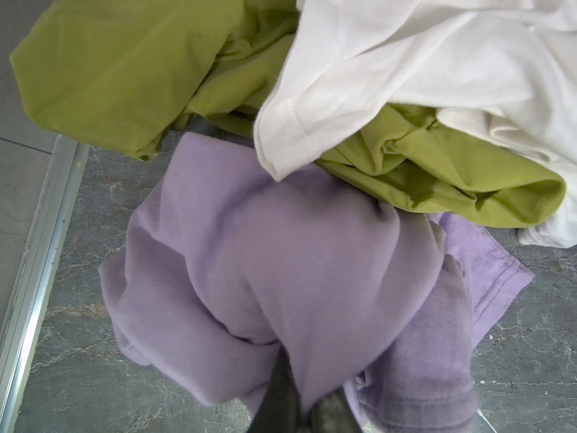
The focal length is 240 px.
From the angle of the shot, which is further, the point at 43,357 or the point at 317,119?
the point at 43,357

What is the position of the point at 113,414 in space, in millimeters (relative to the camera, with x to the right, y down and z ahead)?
(-143, 152, 217)

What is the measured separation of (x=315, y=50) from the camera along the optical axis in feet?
0.303

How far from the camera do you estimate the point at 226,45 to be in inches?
5.53

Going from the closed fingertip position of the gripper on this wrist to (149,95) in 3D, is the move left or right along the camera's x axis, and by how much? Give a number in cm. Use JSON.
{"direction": "left", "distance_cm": 8.2}

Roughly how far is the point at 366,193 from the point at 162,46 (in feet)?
0.415

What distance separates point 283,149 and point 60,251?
243 mm

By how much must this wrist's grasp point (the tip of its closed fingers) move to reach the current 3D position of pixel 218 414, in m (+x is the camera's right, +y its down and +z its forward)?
(-0.062, 0.103, 0.113)

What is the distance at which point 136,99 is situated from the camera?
0.450 ft

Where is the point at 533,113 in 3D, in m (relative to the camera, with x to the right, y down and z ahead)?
(0.111, -0.043, 0.100)

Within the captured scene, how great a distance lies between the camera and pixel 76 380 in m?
0.221

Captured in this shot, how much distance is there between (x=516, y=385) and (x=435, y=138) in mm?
212

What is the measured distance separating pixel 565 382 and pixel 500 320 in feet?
0.216

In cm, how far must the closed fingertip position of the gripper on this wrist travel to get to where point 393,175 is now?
8.9

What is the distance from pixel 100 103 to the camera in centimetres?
13.4

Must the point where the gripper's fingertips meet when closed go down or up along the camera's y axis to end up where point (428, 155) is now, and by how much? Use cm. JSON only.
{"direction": "up", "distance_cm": 7.4}

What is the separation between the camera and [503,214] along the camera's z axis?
12.2cm

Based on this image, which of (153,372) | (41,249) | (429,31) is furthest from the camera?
(41,249)

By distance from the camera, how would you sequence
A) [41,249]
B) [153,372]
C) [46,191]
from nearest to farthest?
[153,372] < [41,249] < [46,191]

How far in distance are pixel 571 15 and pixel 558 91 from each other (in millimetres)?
30

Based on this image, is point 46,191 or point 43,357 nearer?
point 43,357

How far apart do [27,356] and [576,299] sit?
464 millimetres

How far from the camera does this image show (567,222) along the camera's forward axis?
0.493ft

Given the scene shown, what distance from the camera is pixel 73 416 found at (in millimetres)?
220

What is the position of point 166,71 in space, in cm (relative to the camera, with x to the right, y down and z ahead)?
(-6.5, -7.2, 13.2)

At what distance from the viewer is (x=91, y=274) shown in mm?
225

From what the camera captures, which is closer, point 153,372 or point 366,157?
point 366,157
